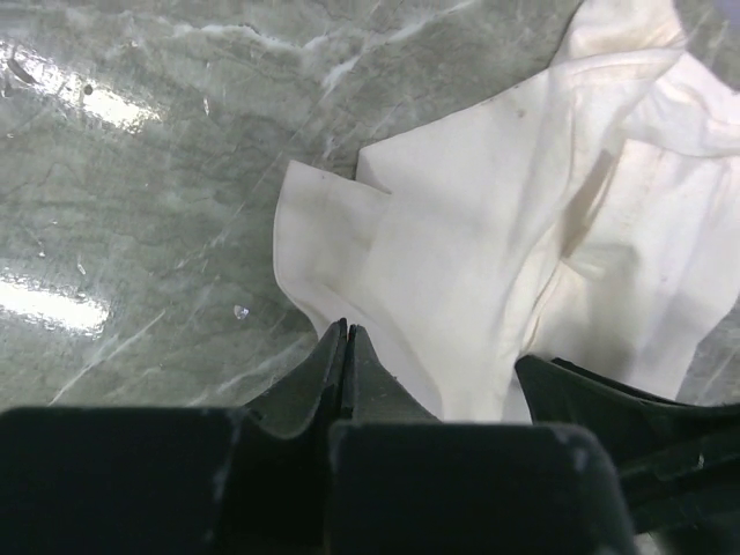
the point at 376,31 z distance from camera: 20.5 centimeters
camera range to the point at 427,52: 21.6 centimeters
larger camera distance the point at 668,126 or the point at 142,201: the point at 668,126
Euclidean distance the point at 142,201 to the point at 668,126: 30.3 centimeters
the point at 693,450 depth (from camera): 18.8 centimeters
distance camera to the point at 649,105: 27.0 centimeters
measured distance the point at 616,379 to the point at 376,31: 25.0 centimeters
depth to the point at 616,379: 28.8 centimeters
